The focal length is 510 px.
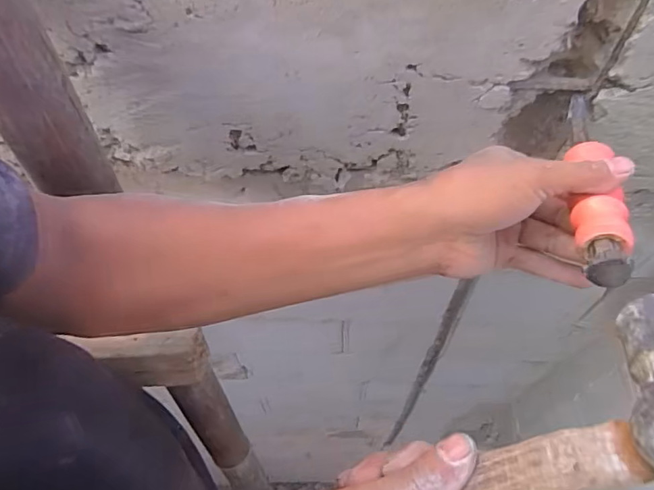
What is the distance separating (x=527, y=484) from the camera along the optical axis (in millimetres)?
221

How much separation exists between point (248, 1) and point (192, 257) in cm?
16.5

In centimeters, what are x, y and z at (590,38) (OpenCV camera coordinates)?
(19.4, -15.2, 36.6)

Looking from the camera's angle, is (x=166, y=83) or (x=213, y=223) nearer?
(x=213, y=223)

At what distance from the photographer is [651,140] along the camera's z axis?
42.9 cm

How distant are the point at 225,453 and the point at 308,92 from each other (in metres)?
0.52

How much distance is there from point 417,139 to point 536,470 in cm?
29.9

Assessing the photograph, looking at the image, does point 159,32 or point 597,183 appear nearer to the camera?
point 597,183

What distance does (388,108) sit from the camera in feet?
1.36

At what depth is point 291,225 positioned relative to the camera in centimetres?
31.1

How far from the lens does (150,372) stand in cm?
47.4

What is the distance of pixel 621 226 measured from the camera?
0.923 ft

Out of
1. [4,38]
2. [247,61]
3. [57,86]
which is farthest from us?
[247,61]

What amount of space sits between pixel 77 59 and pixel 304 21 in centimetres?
16.8

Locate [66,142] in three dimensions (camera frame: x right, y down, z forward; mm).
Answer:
(-168, -66, 343)

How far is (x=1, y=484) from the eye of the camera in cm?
20.4

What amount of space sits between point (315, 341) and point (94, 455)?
2.267 feet

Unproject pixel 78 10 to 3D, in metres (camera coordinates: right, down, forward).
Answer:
(-0.160, -0.152, 0.342)

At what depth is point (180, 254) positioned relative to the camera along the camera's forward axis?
313 millimetres

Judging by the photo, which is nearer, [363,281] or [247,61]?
[363,281]

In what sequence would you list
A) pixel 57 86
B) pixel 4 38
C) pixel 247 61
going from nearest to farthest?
pixel 4 38, pixel 57 86, pixel 247 61

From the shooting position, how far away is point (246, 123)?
0.44 meters

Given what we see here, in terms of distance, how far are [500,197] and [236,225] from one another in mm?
158
